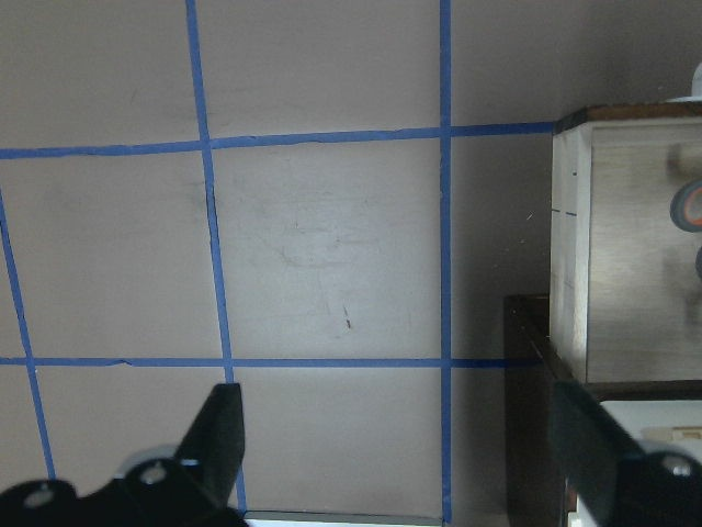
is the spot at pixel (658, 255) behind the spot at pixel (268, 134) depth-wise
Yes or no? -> no
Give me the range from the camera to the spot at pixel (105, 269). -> Maybe 0.558 m.
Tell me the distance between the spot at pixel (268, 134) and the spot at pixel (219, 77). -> ~0.071 m
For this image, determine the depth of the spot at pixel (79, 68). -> Approximately 0.513 m.
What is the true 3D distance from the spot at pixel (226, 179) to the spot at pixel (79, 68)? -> 0.183 m
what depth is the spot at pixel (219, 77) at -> Approximately 0.500 m.
